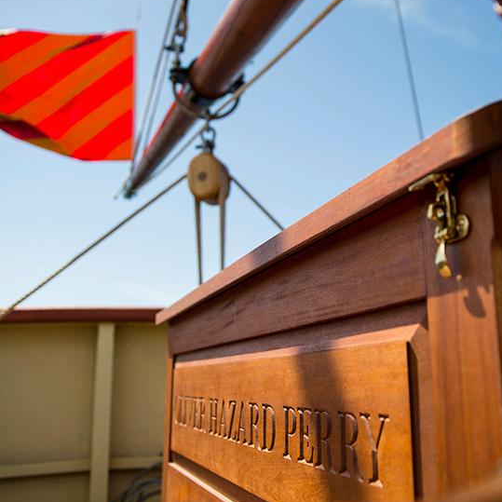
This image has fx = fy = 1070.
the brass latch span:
9 cm
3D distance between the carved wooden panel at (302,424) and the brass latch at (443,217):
39 cm
